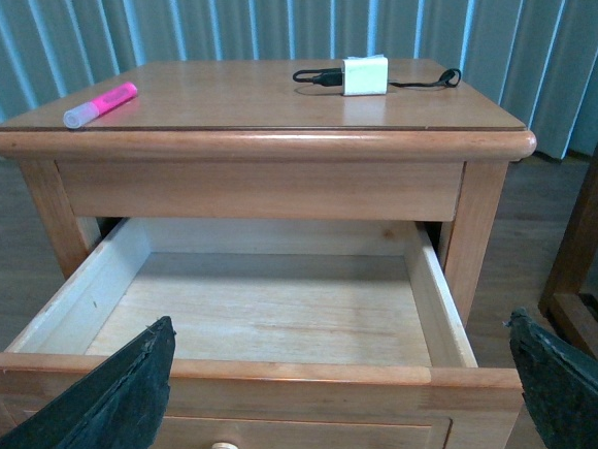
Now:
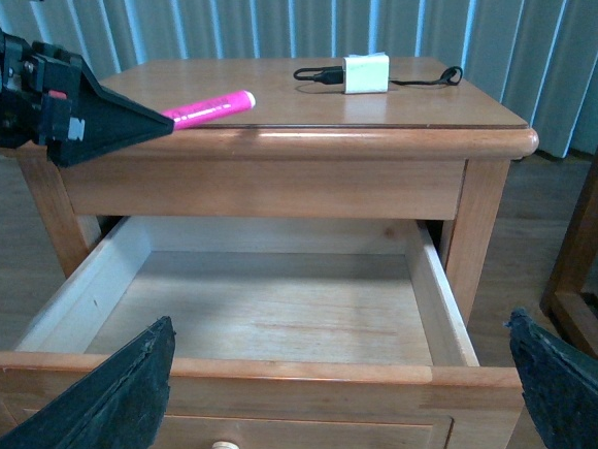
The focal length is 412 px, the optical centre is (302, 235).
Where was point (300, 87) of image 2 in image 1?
[299, 89]
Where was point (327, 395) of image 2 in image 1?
[326, 396]
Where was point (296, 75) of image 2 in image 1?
[295, 77]
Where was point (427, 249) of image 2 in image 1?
[426, 250]
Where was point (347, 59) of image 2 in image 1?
[346, 61]
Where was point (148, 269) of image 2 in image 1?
[148, 271]
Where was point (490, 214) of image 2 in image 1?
[488, 215]
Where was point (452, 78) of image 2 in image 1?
[450, 80]
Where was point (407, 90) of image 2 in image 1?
[406, 92]
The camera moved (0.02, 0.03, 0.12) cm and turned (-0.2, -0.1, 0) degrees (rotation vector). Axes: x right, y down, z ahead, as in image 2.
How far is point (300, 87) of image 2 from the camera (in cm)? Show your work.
Match in image 1: (299, 89)
Lens distortion: small
Without the rotation = (299, 89) rotated by (0.2, 0.1, 0) degrees = (300, 87)
Parallax in x = 300 - 300 = 0 px, too small to triangulate
Depth: about 48.3 cm
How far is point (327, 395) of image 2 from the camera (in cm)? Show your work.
Match in image 1: (326, 396)
Lens distortion: small
Without the rotation = (326, 396) rotated by (0.2, 0.1, 0) degrees = (327, 394)
Parallax in y = 394 - 395 = -1 px, too small to triangulate
Depth: about 24.5 cm
